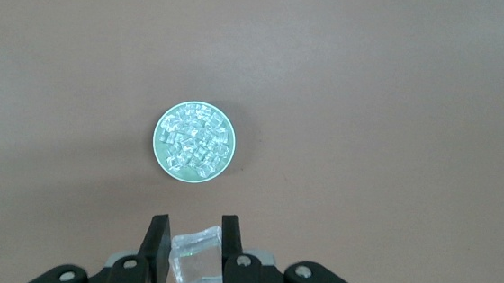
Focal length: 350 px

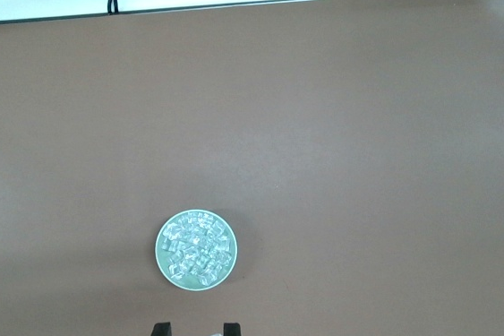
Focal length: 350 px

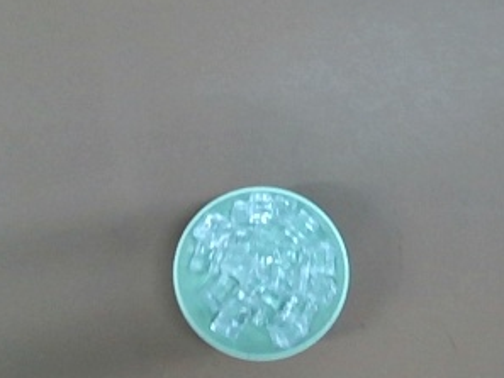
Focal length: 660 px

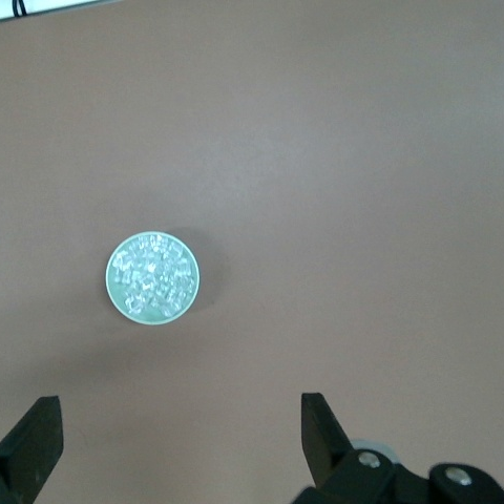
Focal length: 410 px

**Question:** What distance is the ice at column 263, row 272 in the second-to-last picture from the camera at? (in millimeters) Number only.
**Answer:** 529

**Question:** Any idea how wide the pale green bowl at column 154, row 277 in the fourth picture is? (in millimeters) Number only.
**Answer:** 137

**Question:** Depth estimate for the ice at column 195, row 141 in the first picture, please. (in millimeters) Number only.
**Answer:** 594

